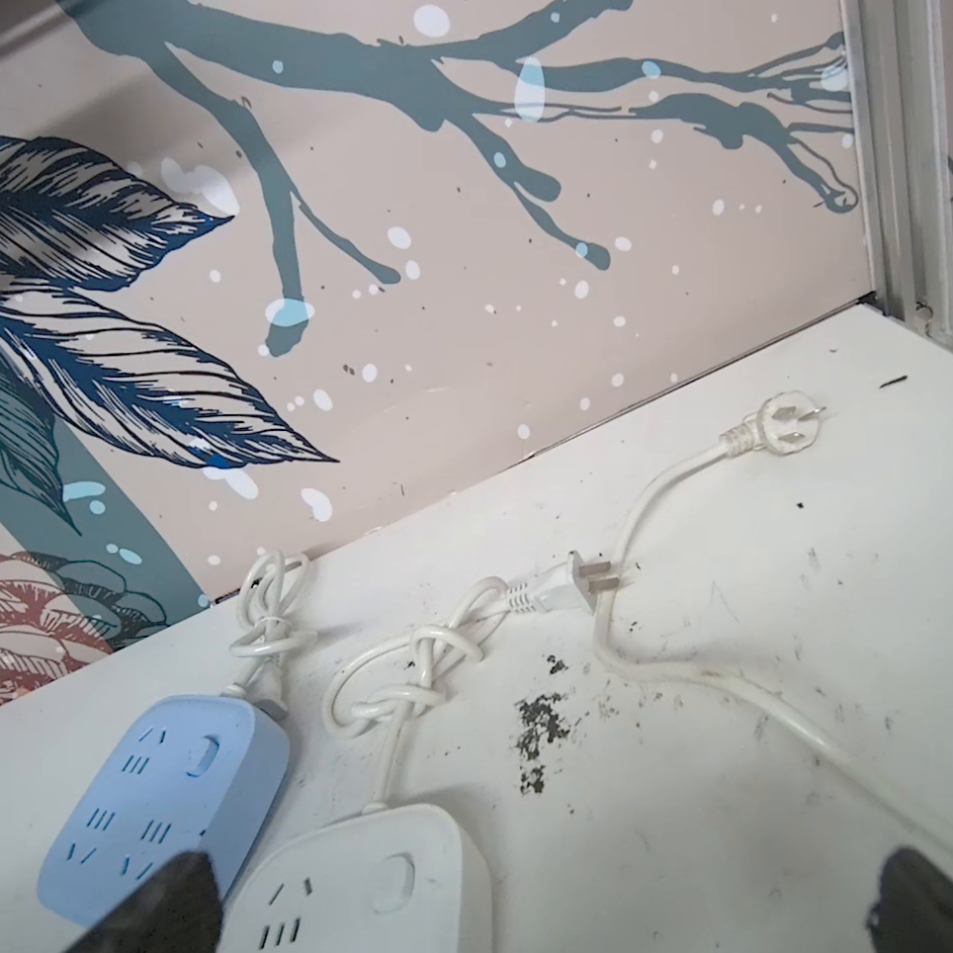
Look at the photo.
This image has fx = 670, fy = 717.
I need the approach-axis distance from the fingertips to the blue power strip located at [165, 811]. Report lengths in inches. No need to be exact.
6 inches
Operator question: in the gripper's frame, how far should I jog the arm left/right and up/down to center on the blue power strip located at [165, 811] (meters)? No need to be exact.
Left 0.17 meters, down 0.16 meters
